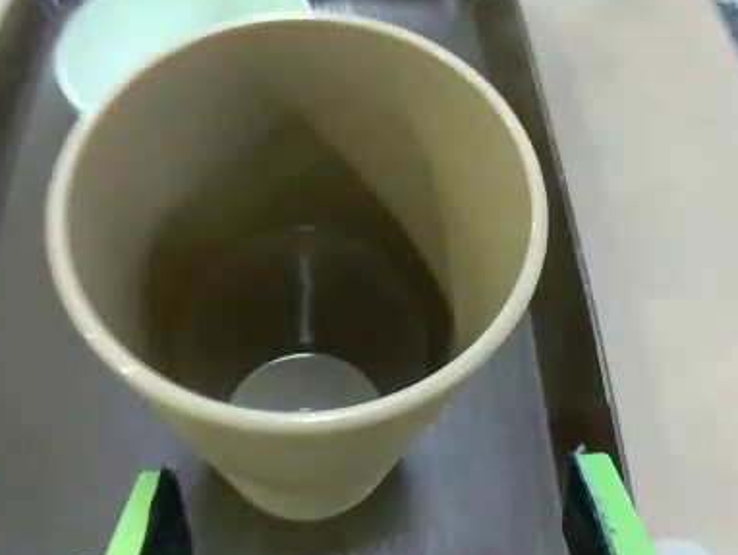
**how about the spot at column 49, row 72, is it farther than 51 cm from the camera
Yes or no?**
No.

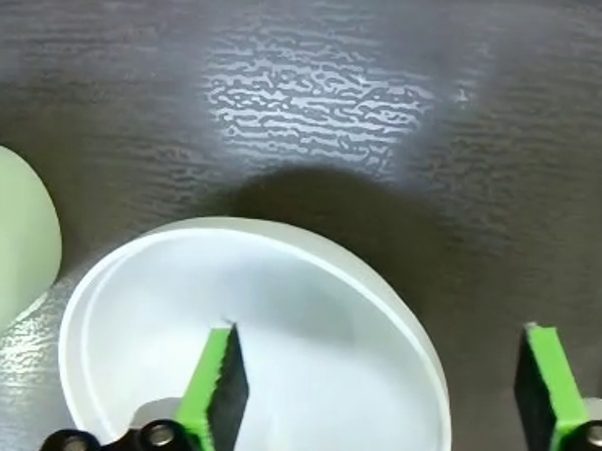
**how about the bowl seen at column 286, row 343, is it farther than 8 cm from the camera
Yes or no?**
Yes.

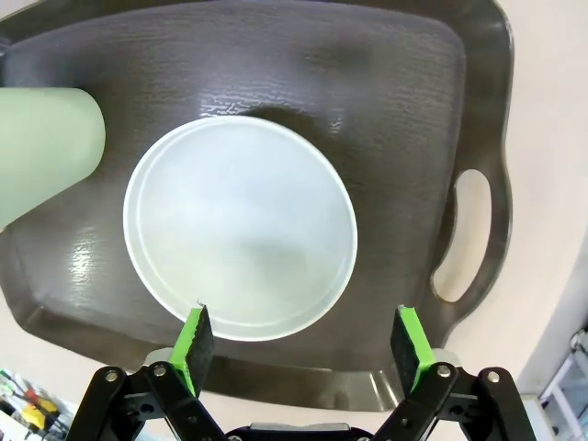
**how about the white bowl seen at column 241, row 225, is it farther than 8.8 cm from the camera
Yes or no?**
Yes.

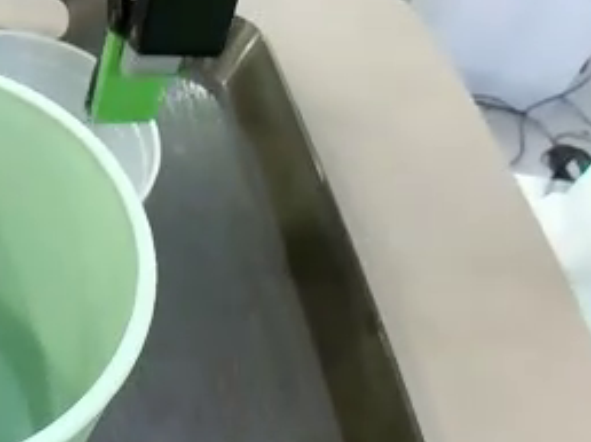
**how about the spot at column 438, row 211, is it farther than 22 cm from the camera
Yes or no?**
Yes.

